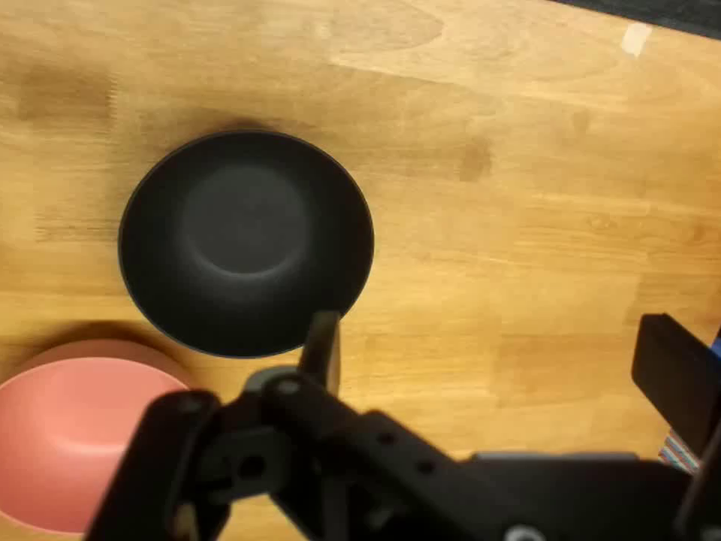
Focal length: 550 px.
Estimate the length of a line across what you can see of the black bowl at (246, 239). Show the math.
Actual size ≈ 17.0 cm
Edges: (119, 244), (372, 244)
Apparent size = 372 − 119 = 253 px
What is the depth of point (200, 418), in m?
0.102
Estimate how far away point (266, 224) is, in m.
0.435
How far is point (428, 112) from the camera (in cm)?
43.7
